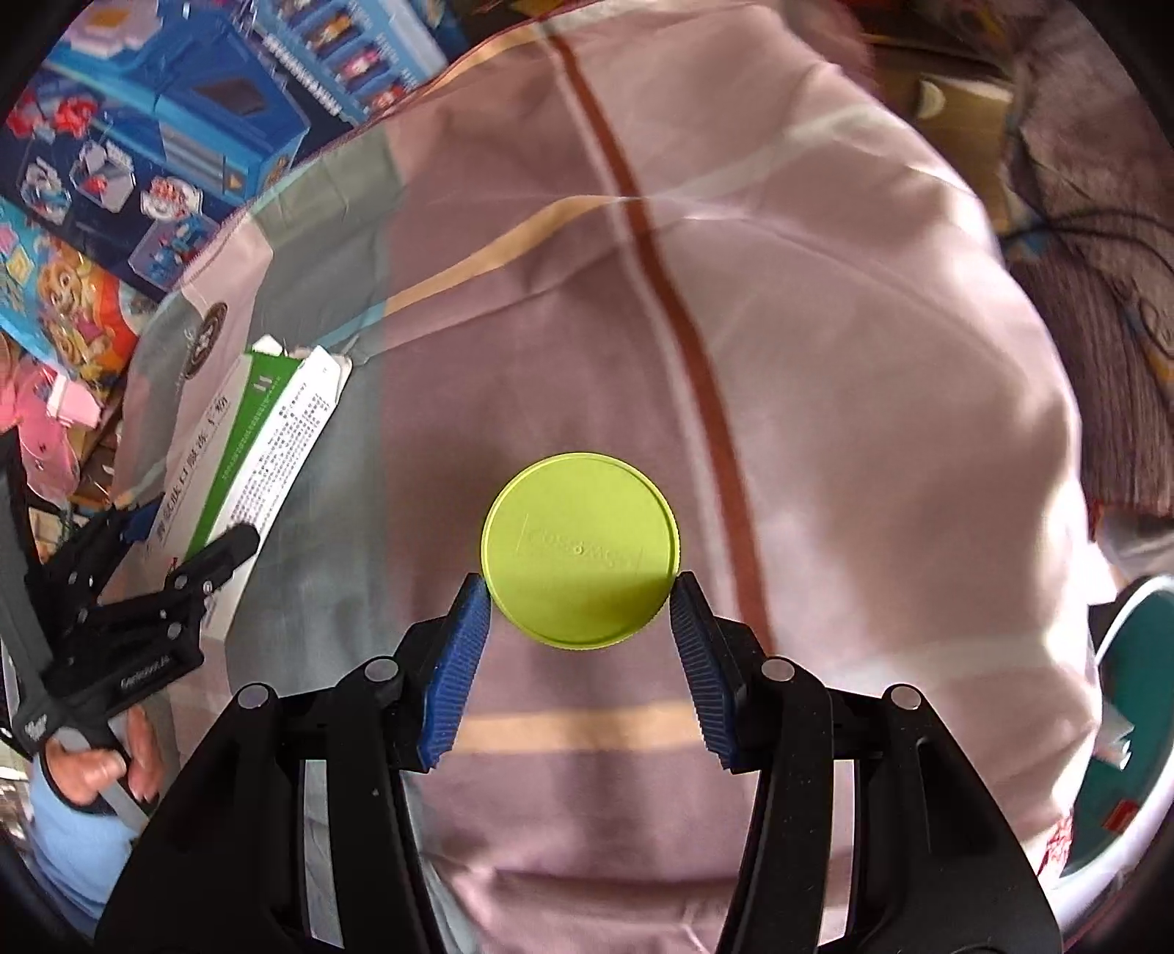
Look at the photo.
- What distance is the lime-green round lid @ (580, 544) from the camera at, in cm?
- About 12.1 centimetres.
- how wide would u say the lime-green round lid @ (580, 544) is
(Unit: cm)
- About 5.4 centimetres.
